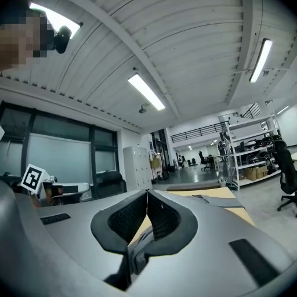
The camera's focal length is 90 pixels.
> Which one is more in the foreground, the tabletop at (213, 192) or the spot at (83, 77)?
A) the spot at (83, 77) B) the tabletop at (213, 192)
B) the tabletop at (213, 192)
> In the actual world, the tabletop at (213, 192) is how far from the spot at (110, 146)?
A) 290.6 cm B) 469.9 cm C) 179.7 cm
A) 290.6 cm
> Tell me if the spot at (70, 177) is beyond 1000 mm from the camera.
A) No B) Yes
B) Yes
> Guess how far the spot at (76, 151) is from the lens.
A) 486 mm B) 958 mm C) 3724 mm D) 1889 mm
D) 1889 mm
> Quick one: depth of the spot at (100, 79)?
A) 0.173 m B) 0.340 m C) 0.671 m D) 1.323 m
D) 1.323 m
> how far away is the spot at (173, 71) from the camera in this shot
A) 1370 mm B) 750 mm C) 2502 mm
A) 1370 mm
